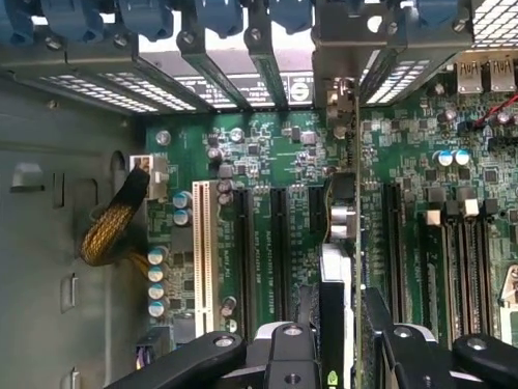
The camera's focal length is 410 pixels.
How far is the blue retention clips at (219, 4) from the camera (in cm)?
10.5
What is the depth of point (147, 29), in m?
0.113
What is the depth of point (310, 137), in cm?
22.8
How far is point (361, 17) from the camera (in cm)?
12.0
